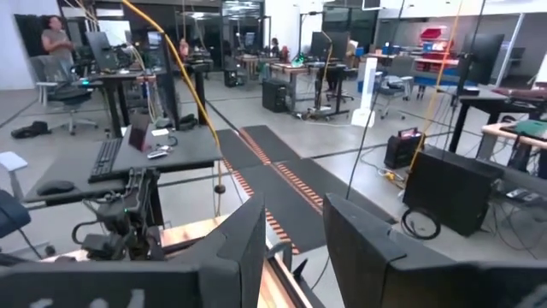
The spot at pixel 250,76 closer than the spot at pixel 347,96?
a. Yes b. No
b
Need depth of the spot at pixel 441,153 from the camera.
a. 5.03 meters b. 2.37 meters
b
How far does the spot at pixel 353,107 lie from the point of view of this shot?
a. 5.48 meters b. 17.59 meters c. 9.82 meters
a
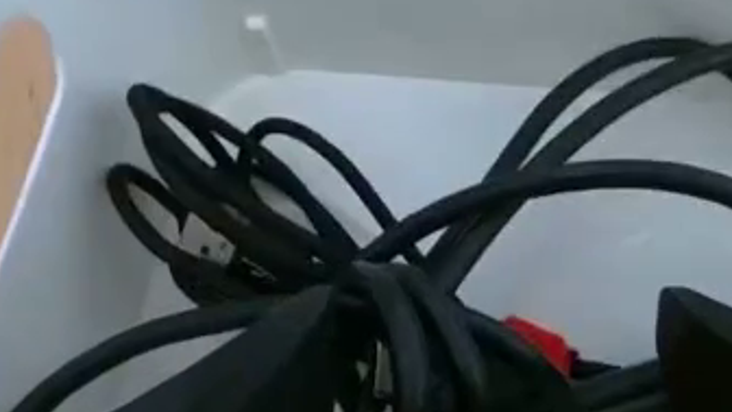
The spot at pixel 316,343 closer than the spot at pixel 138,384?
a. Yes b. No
a
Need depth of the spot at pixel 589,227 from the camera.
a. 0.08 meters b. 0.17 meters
b
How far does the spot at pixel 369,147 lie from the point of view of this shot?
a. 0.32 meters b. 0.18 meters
b
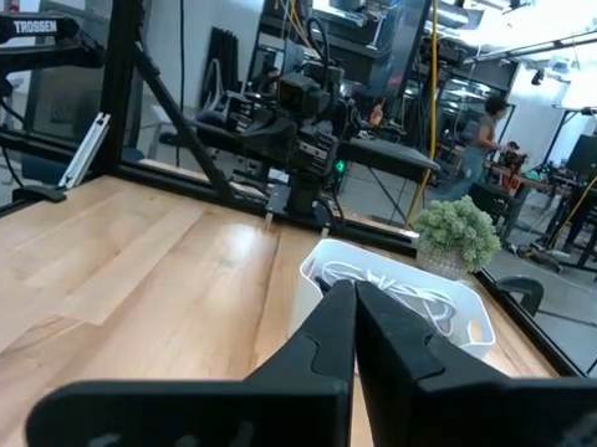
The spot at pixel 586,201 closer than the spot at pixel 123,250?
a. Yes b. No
b
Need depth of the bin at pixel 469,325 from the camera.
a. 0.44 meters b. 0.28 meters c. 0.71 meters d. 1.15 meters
a
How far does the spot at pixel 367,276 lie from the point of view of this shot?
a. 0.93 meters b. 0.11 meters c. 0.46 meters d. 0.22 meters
c
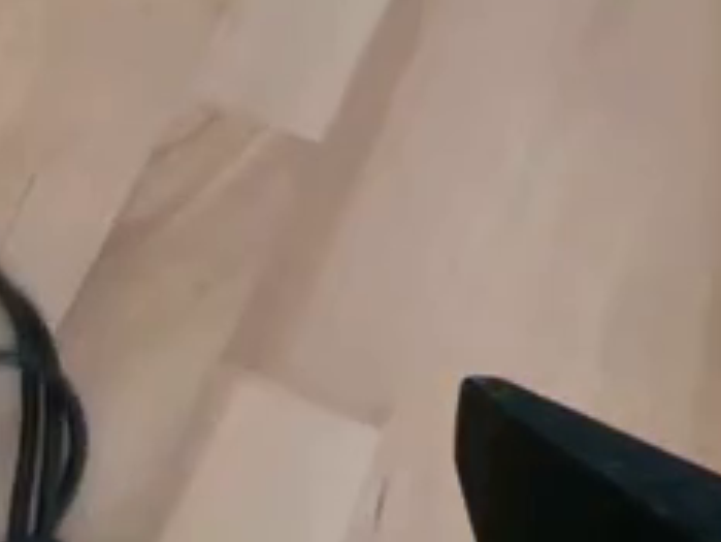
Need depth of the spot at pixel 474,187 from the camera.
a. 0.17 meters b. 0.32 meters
b
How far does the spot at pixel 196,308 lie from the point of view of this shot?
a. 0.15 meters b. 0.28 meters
b
